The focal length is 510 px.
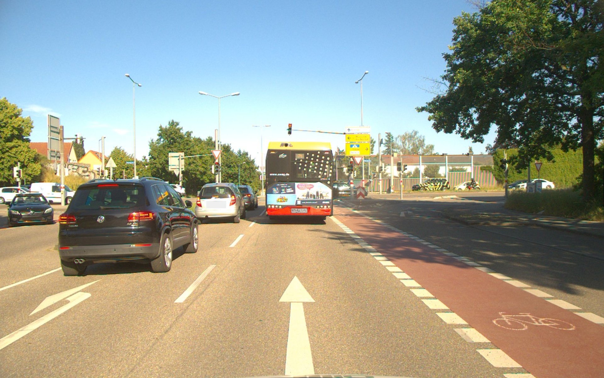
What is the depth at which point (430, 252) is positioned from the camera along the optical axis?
468 inches

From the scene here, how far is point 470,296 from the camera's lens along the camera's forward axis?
721 cm

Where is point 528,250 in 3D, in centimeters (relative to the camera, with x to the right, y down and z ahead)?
(542, 150, 1241)

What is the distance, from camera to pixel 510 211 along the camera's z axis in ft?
79.2

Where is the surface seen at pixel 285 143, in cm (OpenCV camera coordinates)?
(-82, -153, 1904)

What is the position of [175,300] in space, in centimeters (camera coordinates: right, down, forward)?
(-179, 148, 691)

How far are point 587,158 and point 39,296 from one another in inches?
837

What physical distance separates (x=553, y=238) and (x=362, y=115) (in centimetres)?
4114

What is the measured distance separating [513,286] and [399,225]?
11.6 m

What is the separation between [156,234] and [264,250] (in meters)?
3.82

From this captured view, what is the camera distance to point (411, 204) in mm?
35684

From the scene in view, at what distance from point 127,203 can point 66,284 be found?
1.61m

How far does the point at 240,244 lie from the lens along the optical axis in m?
13.1

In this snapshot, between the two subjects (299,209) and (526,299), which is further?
(299,209)

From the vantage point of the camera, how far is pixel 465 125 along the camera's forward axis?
79.9 feet

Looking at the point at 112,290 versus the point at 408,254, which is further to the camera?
the point at 408,254

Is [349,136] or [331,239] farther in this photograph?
[349,136]

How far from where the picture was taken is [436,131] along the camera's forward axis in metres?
25.3

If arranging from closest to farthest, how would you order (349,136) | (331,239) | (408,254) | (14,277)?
(14,277) → (408,254) → (331,239) → (349,136)

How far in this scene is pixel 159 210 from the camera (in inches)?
349

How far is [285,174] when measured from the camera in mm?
18891

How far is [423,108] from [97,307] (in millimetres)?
20144

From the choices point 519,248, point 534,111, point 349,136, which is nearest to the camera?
point 519,248
